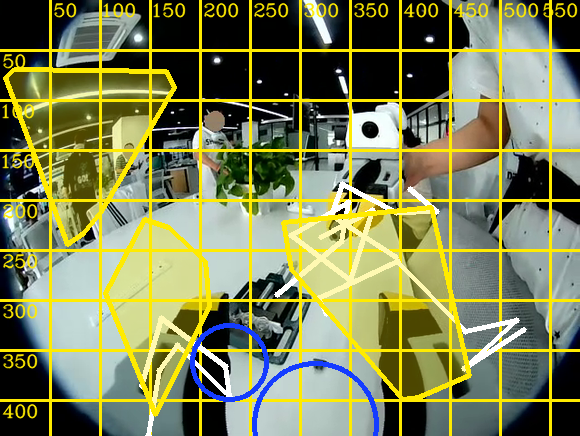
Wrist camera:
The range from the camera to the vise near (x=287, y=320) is 282 mm.
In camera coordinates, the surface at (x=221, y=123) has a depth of 1429 mm.
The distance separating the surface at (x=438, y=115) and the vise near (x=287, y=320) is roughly 4854 mm.
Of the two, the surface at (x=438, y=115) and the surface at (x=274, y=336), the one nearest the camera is the surface at (x=274, y=336).
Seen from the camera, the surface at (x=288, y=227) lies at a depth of 647 mm.
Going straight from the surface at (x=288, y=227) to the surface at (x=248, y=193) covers 201 mm.
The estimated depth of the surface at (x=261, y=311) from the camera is 256 mm.
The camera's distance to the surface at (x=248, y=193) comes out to 688 mm.
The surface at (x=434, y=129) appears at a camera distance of 3416 mm.
